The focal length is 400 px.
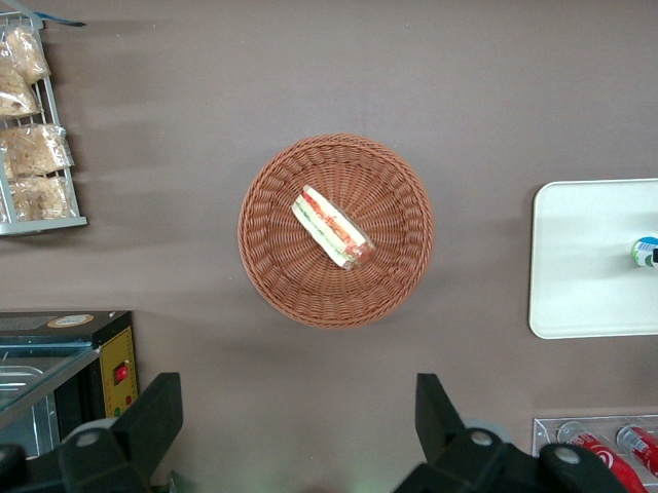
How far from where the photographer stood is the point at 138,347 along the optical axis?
0.65m

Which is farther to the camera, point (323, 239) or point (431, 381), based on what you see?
point (323, 239)

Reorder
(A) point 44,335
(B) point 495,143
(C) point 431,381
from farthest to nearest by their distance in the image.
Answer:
1. (B) point 495,143
2. (A) point 44,335
3. (C) point 431,381

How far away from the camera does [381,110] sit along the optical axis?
0.60m

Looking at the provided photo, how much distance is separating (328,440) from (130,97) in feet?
2.06

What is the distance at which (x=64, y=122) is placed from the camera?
585mm

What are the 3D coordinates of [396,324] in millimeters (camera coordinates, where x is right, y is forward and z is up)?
(105, 648, -117)

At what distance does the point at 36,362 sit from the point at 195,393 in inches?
9.48

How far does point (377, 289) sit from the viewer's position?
1.991ft

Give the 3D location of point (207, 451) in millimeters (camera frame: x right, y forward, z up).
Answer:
(-212, 676, -340)

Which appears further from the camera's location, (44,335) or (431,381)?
(44,335)

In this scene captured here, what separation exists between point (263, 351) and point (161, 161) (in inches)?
13.27

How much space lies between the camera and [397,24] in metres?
0.58

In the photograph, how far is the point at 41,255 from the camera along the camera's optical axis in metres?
0.62

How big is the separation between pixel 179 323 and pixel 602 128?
72.6cm

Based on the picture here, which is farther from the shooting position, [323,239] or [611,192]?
[611,192]

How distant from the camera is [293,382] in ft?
2.16

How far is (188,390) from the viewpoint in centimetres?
68.4

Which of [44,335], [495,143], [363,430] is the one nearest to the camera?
[44,335]

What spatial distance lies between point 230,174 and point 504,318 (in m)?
0.49

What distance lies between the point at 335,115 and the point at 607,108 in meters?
0.41

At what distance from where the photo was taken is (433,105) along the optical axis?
1.958ft

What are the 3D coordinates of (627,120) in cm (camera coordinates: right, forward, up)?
(44.9, 60.2, 20.0)
